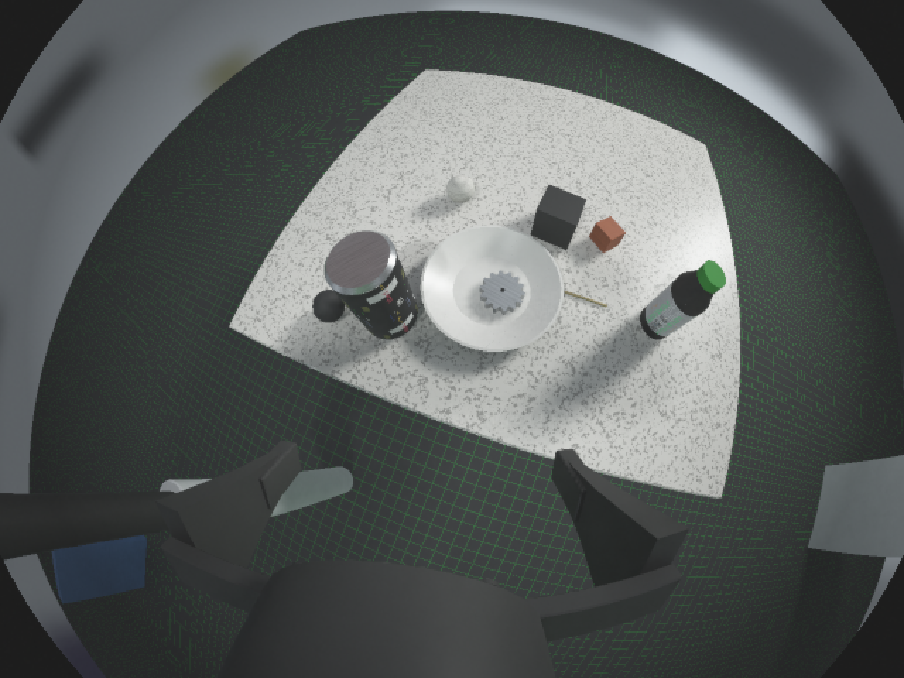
(1) Tell me whether the jaws would still fall short of the plate at column 466, row 274 once pushed 20 centimeters along their axis.
Solution: yes
(2) Robot, how far up or down in your own frame do you need to shift to line up with the cube at column 557, row 216? No need to be exact.
Solution: up by 16 centimeters
(3) How far laterally do the gripper fingers have to travel to be aligned with the cube at column 557, row 216? No need to be exact.
Solution: right by 14 centimeters
(4) Robot: what's my move to the can at column 372, row 283 in my own frame, on all axes? No need to be exact.
Solution: left by 5 centimeters, up by 8 centimeters, forward by 13 centimeters
